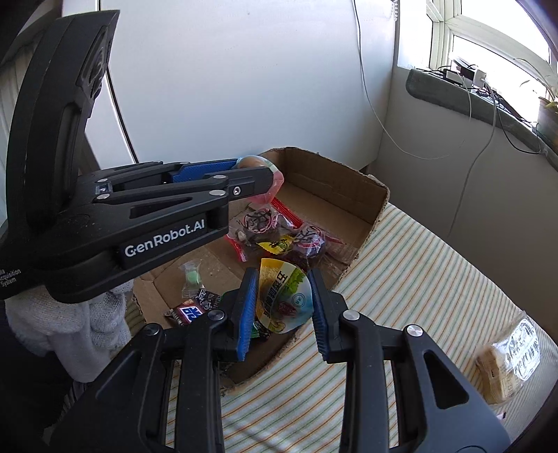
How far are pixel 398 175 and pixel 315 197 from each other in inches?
17.27

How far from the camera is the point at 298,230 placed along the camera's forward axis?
0.795ft

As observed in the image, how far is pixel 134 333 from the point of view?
16.5 centimetres

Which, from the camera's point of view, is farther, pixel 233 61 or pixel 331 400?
pixel 233 61

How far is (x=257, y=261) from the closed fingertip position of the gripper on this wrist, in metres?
0.102

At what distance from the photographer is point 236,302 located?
0.088m

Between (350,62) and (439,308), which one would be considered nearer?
(439,308)

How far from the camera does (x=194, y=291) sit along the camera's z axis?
0.198 m

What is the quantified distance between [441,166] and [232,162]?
1.851 feet

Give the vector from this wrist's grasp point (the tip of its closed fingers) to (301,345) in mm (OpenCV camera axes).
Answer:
(18, 76, 40)

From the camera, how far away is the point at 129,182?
111 millimetres

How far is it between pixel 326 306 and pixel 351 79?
0.434 meters

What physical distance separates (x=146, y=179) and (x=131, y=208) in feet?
0.236

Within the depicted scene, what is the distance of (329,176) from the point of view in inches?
10.75

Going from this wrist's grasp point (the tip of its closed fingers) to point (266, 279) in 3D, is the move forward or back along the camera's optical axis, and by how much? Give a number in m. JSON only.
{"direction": "back", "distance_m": 0.020}

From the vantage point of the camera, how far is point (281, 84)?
0.875 ft

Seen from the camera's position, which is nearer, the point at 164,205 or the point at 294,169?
the point at 164,205

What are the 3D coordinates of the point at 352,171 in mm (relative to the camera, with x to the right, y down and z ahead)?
(87, -59, 244)

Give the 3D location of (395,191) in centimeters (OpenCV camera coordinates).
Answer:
(37.1, -9.1, 61.8)

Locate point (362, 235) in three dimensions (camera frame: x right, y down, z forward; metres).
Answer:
(0.100, 0.019, 0.249)

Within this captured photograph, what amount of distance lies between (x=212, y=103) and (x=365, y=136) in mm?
422

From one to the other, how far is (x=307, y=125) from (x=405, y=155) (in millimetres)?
366

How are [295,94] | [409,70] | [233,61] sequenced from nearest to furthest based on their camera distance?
1. [233,61]
2. [295,94]
3. [409,70]

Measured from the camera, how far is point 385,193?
0.727 feet

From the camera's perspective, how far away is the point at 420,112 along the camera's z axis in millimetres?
428

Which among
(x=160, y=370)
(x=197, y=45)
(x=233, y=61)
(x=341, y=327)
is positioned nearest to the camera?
(x=160, y=370)

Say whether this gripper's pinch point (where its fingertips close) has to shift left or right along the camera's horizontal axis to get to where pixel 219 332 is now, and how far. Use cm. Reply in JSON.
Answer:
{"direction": "left", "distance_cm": 2.4}
